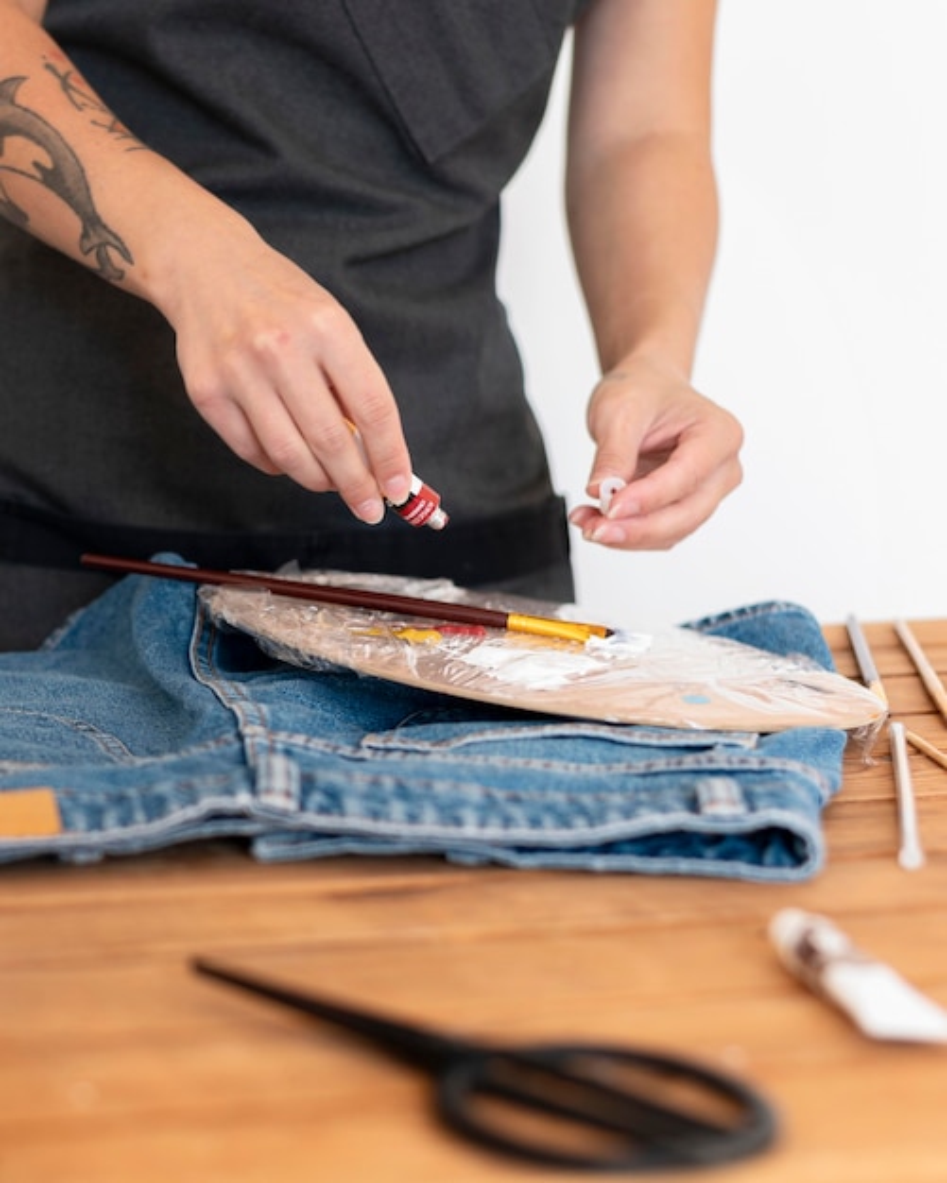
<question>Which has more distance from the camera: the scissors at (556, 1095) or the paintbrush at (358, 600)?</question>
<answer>It's the paintbrush.</answer>
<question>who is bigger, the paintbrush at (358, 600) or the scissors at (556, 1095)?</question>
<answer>bigger is the paintbrush</answer>
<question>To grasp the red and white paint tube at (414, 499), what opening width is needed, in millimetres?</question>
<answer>I'd estimate 18 mm.</answer>
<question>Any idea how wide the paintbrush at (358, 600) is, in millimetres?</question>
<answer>That'd be about 8 mm.</answer>
